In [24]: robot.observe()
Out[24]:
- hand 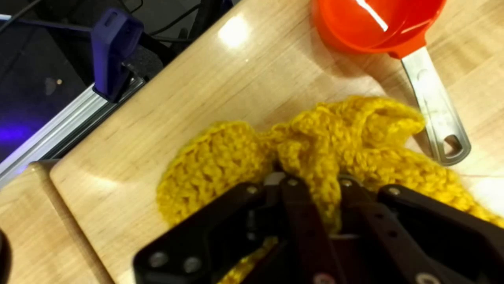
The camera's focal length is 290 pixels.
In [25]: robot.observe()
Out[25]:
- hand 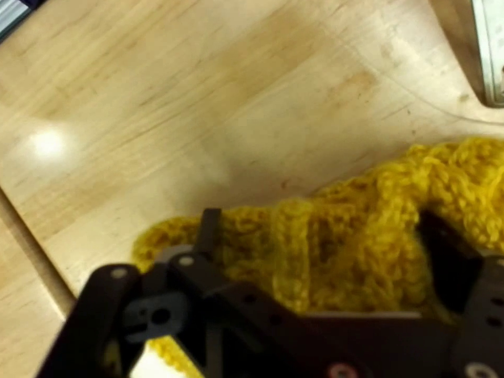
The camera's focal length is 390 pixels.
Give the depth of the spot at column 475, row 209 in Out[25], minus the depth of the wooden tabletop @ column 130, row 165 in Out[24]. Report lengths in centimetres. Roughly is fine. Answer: -6
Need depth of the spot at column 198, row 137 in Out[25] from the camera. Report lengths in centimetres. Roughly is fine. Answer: 19
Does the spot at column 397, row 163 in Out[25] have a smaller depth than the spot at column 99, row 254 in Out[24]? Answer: Yes.
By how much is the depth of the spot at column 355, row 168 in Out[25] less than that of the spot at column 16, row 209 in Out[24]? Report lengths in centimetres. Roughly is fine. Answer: 5
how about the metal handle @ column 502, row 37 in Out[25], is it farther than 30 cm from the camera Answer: No.
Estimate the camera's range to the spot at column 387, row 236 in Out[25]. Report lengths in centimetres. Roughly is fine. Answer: 15
